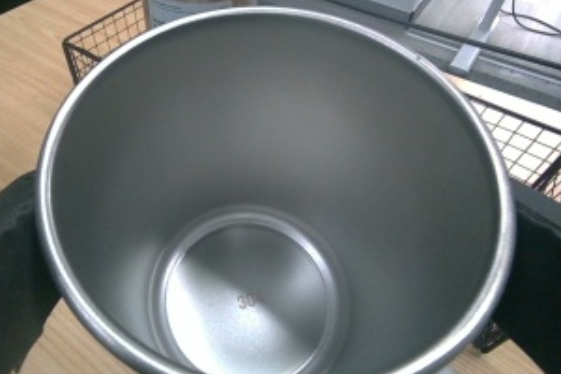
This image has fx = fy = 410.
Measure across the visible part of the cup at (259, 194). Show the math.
Actual size ≈ 7.9 cm
Edge pixels: (36, 194), (511, 194)
Apparent size = 511 − 36 = 475 px
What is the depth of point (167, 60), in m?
0.090
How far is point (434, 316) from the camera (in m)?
0.073
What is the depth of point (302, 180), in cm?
11.2
